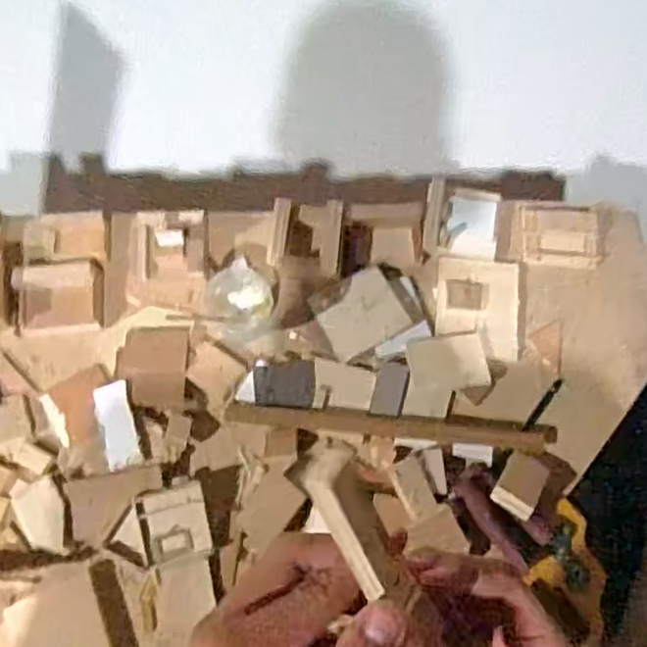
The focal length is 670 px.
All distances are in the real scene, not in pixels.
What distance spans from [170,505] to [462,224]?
1.436 ft

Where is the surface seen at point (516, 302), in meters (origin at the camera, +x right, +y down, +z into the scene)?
(0.212, -0.023, 0.735)

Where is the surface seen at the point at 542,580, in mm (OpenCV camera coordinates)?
(202, 237, 616)

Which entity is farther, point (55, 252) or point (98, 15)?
point (98, 15)

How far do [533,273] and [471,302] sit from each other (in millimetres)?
88

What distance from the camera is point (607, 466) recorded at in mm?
676

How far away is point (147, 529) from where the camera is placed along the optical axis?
0.618m

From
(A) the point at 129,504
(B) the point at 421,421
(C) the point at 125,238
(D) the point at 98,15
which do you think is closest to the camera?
(A) the point at 129,504

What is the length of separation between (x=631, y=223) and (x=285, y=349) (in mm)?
443

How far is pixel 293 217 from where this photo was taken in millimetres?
736

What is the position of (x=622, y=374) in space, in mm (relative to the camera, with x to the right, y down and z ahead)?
(322, 55, 720)

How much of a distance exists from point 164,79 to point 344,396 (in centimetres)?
76.3

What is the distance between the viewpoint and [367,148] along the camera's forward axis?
3.968ft

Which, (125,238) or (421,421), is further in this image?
(125,238)

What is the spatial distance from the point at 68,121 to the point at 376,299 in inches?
30.38

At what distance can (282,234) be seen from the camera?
0.727 meters

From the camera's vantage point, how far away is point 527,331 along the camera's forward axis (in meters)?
0.741

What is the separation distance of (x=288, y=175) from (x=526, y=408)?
696 mm

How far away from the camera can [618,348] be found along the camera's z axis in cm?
73.7

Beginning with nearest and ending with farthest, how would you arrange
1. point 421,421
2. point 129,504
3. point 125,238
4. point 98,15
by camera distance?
1. point 129,504
2. point 421,421
3. point 125,238
4. point 98,15

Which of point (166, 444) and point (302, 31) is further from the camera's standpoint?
point (302, 31)

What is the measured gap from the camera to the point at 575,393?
0.711 meters

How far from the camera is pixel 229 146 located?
1227 millimetres
